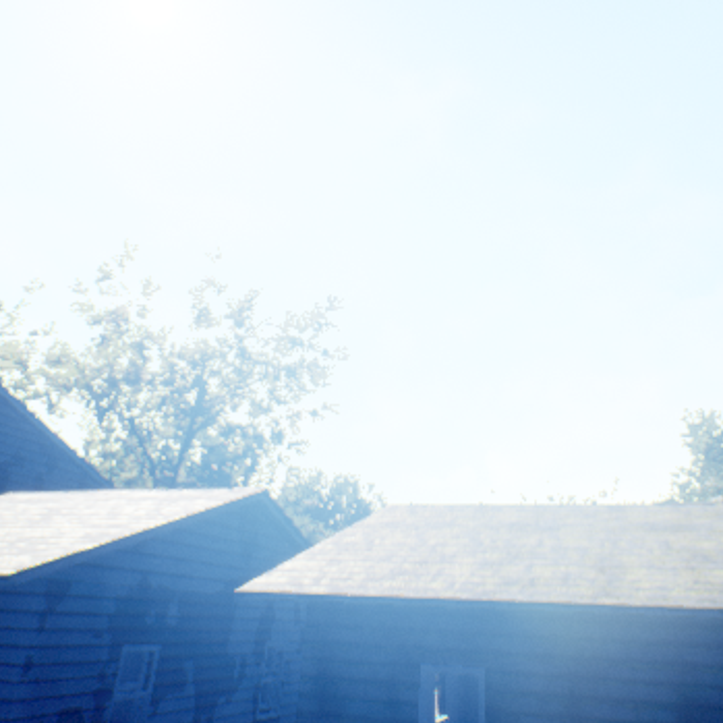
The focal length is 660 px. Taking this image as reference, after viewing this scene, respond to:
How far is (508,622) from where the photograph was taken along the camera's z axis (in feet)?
35.3

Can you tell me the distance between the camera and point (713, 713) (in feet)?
30.6

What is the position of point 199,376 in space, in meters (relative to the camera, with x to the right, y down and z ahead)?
(-9.27, 0.60, 40.60)

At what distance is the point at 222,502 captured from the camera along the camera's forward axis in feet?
48.3

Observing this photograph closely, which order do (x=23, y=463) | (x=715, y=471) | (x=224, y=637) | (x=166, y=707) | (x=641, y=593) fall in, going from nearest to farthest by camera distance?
(x=641, y=593) → (x=166, y=707) → (x=224, y=637) → (x=23, y=463) → (x=715, y=471)

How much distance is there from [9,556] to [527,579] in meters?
7.96

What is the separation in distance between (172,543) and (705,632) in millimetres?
9718

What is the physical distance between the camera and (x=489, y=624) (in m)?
10.9

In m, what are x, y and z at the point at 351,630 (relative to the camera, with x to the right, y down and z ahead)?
(-0.08, 4.38, 11.72)

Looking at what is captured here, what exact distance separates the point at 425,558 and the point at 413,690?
79.9 inches

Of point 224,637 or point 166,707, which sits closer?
point 166,707

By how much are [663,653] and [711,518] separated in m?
4.43

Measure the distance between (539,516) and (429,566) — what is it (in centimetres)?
414

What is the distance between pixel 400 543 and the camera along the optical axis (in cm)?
1337

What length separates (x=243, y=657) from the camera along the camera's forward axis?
639 inches

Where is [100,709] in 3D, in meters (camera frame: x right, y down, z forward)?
(-4.25, 5.70, 12.34)

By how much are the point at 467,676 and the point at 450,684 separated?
1.46 m

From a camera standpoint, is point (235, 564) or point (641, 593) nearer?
point (641, 593)

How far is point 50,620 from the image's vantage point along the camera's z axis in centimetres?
1143

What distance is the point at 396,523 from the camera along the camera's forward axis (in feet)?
50.2

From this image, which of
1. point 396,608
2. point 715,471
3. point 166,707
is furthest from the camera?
point 715,471

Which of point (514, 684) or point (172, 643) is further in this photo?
point (172, 643)

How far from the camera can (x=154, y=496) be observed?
16.4 metres
